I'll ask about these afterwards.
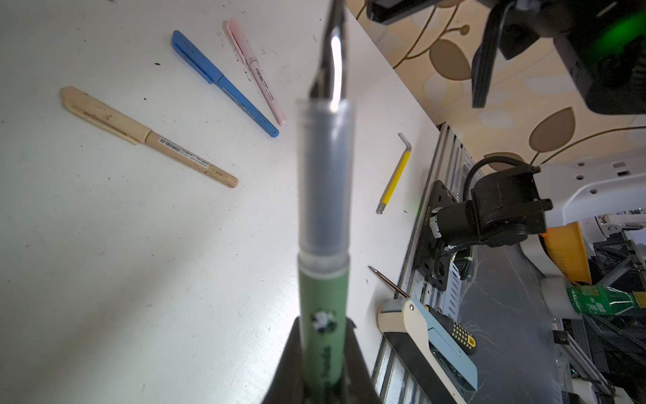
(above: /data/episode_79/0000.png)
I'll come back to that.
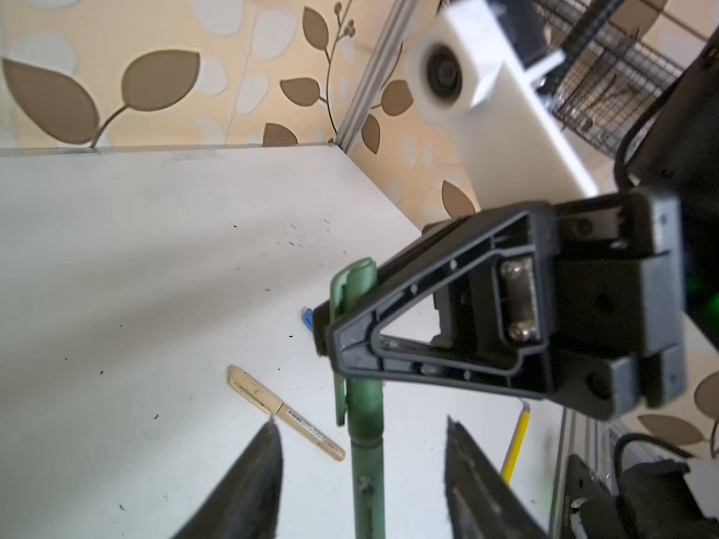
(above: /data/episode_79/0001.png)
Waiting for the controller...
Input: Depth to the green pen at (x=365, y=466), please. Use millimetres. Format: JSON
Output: {"result_mm": 101}
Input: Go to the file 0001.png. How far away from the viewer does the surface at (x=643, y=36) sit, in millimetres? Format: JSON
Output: {"result_mm": 429}
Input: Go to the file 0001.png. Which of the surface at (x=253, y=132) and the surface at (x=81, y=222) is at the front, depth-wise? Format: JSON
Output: {"result": "surface at (x=81, y=222)"}
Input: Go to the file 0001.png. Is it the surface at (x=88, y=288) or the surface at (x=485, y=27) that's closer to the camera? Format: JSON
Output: {"result": "surface at (x=485, y=27)"}
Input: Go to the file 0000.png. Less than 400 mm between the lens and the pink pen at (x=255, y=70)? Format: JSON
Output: {"result": true}
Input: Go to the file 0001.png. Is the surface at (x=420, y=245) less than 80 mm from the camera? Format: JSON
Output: {"result": false}
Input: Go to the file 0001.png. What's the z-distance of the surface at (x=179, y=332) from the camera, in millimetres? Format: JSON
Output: {"result_mm": 306}
